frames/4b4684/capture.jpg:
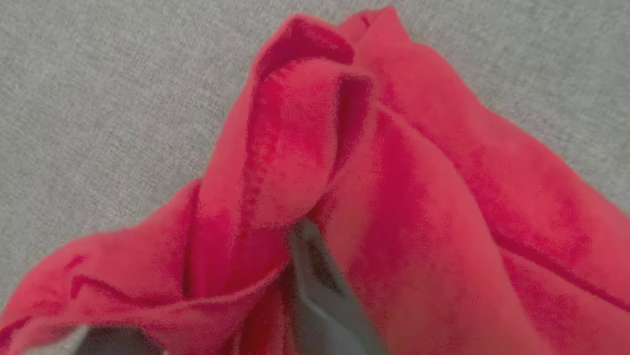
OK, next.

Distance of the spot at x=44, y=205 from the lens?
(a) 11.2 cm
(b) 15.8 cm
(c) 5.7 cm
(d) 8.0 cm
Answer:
(b) 15.8 cm
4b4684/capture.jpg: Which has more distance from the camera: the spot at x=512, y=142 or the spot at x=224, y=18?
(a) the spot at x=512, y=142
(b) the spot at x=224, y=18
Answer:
(b) the spot at x=224, y=18
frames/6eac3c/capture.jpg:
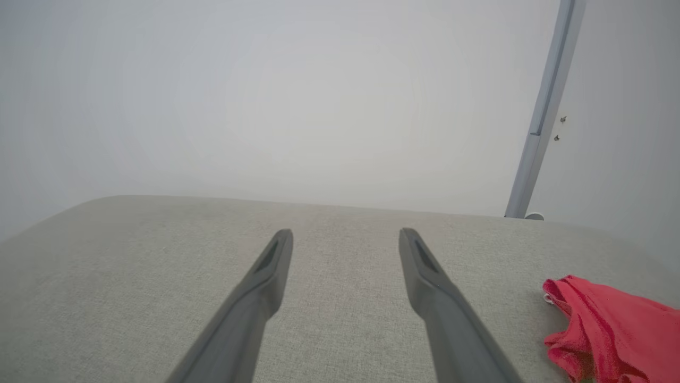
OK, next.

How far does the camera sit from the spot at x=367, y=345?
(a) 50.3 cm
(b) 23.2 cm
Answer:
(b) 23.2 cm
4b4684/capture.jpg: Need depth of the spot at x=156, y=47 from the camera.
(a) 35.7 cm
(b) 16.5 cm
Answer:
(b) 16.5 cm
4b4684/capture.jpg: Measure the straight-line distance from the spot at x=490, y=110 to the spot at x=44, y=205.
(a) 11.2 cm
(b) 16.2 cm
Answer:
(b) 16.2 cm
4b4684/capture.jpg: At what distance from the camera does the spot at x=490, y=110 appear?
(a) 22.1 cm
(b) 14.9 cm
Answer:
(b) 14.9 cm
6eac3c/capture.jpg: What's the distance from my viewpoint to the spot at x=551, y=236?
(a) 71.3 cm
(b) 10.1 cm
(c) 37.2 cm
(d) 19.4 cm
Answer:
(c) 37.2 cm
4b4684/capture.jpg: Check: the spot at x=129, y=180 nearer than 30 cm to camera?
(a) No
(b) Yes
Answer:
(b) Yes
